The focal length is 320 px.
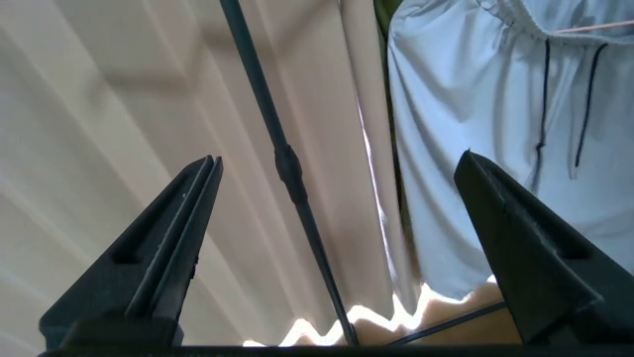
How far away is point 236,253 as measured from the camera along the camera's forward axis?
862 mm

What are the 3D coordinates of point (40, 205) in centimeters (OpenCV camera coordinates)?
(-57.3, 5.8, 66.4)

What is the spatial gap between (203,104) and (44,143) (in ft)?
1.00

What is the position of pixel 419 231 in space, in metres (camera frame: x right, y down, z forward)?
(0.271, 0.136, 0.814)

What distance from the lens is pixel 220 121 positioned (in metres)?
0.65

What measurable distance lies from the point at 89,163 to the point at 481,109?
0.78 meters

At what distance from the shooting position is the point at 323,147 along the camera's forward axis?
713 mm

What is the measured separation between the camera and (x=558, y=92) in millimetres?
519

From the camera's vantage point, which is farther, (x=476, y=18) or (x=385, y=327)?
(x=385, y=327)

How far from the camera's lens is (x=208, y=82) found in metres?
0.60

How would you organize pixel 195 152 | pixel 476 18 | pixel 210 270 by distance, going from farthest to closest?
1. pixel 210 270
2. pixel 195 152
3. pixel 476 18

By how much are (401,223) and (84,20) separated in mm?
800

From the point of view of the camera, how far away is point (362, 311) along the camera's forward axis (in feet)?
3.50

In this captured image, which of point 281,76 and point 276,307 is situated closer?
point 281,76

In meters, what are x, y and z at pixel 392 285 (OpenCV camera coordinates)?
(0.254, 0.342, 1.021)

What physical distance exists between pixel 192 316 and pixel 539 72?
1062 millimetres

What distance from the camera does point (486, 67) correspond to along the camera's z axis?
560 mm

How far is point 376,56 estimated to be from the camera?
59.5 centimetres

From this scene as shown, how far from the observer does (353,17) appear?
559 millimetres

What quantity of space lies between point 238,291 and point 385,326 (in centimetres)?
50.7

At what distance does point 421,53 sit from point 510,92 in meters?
0.17

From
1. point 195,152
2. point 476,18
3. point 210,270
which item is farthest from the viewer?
point 210,270
